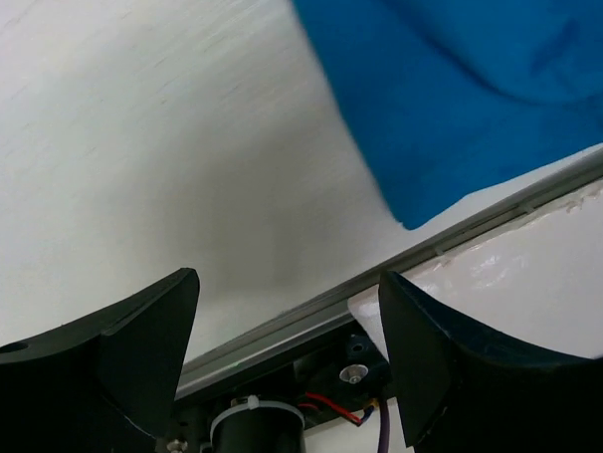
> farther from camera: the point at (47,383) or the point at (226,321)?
the point at (226,321)
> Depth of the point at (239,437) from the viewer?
about 23.5 cm
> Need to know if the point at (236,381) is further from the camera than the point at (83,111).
yes
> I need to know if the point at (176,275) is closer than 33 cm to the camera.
yes
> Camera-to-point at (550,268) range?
about 22.5 cm
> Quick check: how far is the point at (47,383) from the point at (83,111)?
about 11.6 cm
